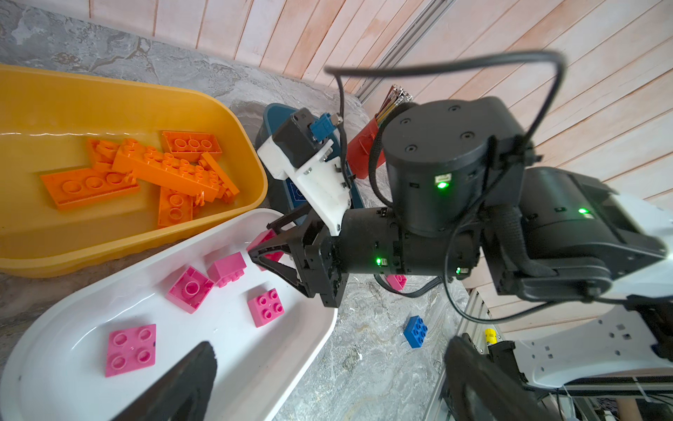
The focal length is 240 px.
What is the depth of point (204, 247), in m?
0.250
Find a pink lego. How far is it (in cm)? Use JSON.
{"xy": [131, 344], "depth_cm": 19.8}
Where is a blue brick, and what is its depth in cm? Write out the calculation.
Location: (417, 329)
Edges: (409, 344), (422, 320)
Size in the image = √((422 - 409)² + (344 - 320)²) = 27 px
True size ≈ 5.0 cm
Depth = focal length × true size / size in the image = 240 × 5.0 / 27 = 44.4 cm
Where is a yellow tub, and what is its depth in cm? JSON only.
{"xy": [57, 108], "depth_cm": 22.6}
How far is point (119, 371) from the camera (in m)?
0.186
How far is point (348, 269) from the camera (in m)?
0.214
